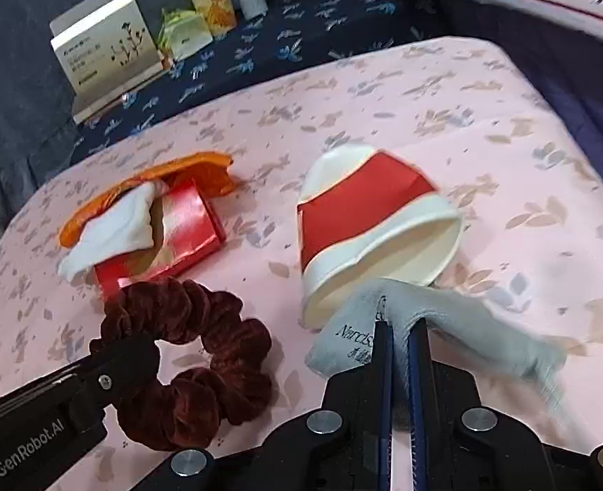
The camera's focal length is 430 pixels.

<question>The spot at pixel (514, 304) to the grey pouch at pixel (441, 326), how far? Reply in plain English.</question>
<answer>Measured point to point, the spot at pixel (514, 304) and the grey pouch at pixel (441, 326) are 80 millimetres apart.</answer>
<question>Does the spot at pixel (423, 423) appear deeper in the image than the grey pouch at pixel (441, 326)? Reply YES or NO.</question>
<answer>NO</answer>
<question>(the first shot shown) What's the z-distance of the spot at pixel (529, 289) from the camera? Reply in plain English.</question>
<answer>The spot at pixel (529, 289) has a depth from the camera of 185 millimetres.</answer>
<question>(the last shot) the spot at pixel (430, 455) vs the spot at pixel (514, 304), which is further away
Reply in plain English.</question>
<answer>For the spot at pixel (430, 455) versus the spot at pixel (514, 304), the deeper object is the spot at pixel (514, 304).</answer>
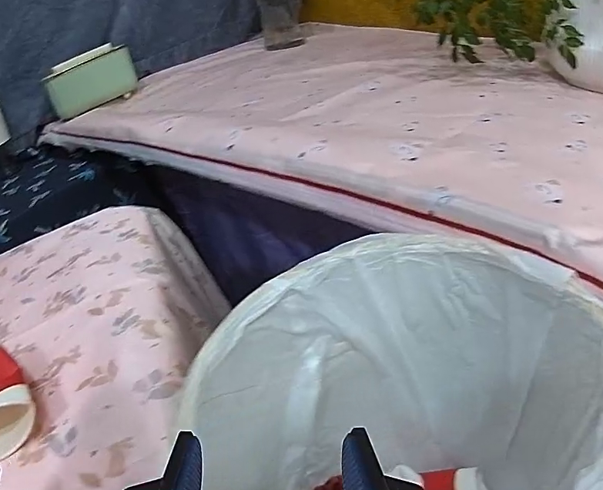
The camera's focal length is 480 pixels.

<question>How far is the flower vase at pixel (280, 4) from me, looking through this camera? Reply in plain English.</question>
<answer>The distance between the camera and the flower vase at pixel (280, 4) comes out to 1060 millimetres.</answer>
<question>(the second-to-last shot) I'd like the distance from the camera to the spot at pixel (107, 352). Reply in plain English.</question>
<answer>Seen from the camera, the spot at pixel (107, 352) lies at a depth of 147 millimetres.</answer>
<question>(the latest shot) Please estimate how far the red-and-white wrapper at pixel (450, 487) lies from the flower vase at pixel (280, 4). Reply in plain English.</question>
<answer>The red-and-white wrapper at pixel (450, 487) and the flower vase at pixel (280, 4) are 1075 millimetres apart.</answer>
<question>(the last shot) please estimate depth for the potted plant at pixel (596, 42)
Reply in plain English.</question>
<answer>The potted plant at pixel (596, 42) is at a depth of 478 millimetres.</answer>
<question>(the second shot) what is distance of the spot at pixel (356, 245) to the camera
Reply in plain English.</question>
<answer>The camera depth at the spot at pixel (356, 245) is 330 millimetres.</answer>
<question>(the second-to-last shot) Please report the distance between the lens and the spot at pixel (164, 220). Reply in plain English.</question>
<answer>The spot at pixel (164, 220) appears at a camera distance of 283 millimetres.</answer>
